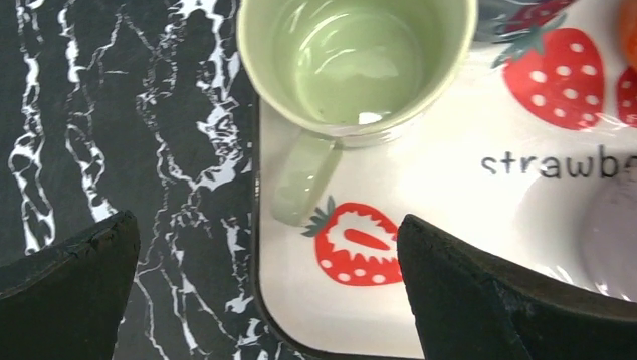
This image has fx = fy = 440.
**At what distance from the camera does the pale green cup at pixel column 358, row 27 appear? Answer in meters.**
~0.239 m

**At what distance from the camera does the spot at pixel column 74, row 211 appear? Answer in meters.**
~0.273 m

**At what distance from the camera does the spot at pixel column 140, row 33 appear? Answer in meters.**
~0.268 m

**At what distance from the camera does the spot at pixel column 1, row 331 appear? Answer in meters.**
~0.069 m

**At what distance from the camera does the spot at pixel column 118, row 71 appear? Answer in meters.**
~0.270 m

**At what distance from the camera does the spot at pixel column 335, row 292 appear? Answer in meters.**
~0.247 m

